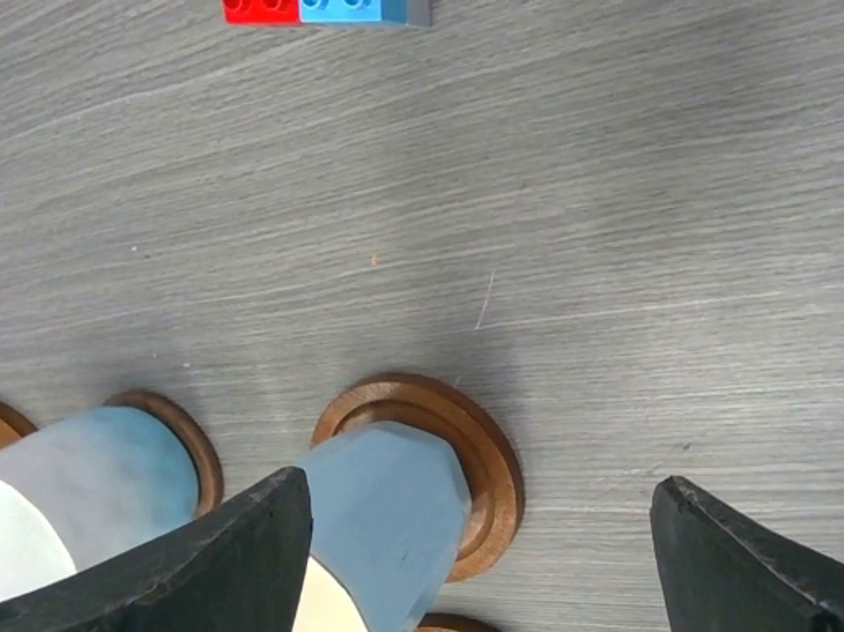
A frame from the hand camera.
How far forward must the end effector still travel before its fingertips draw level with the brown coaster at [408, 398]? ~12 centimetres
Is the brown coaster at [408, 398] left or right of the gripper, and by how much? left by 4 centimetres
